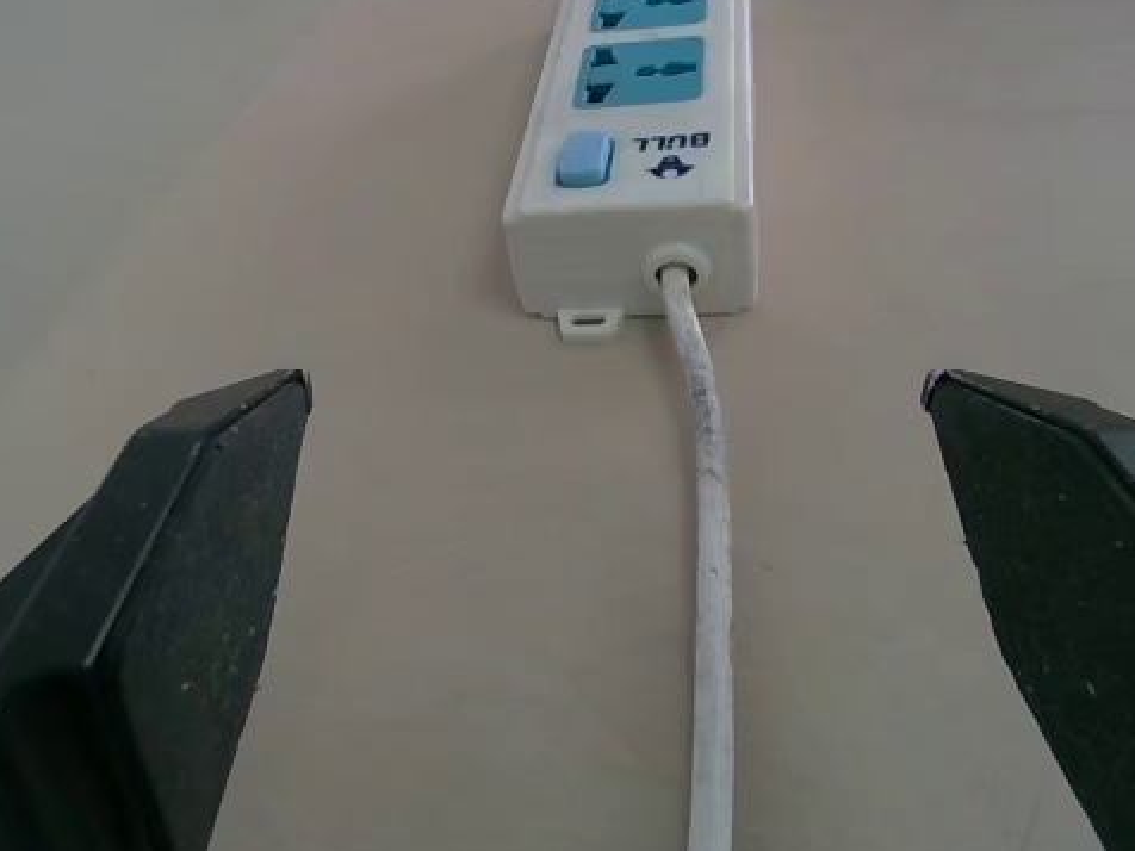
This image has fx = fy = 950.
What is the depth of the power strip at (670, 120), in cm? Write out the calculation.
Real size ≈ 5.4 cm
Endpoints: (527, 125), (751, 118)
Size in the image = √((751 − 527)² + (125 − 118)²) = 224 px
Distance = focal length × real size ÷ size in the image = 950 × 5.4 ÷ 224 = 22.9 cm
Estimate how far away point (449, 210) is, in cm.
27.2
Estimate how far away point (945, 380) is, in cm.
9.7
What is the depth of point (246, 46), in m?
0.379
